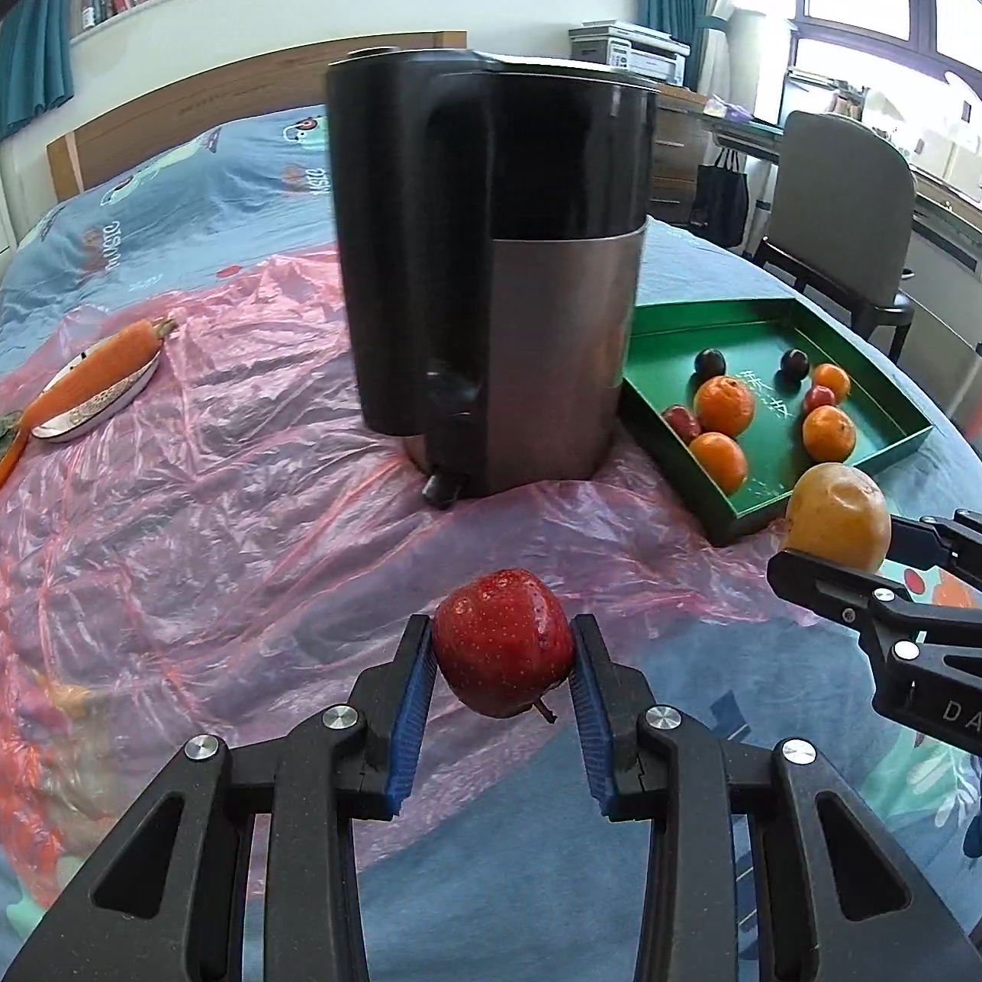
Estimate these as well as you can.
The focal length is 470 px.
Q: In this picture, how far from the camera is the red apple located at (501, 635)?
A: 98 mm.
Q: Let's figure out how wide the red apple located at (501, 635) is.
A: 32 mm.
